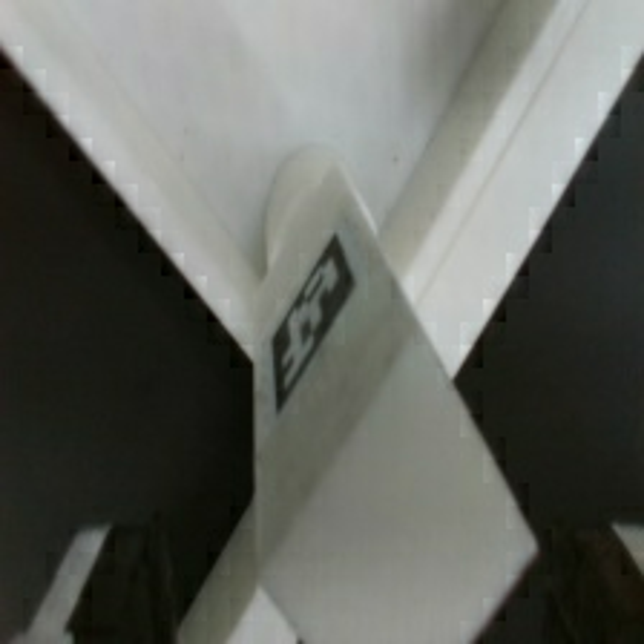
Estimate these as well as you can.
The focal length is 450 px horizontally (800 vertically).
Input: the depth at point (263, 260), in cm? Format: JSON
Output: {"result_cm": 15.3}
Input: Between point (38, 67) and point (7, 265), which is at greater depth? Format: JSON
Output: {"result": "point (7, 265)"}
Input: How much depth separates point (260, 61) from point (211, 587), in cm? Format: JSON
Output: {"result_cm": 3.7}
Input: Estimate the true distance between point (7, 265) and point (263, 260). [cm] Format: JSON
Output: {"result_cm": 7.8}
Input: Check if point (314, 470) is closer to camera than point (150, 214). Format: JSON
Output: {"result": true}
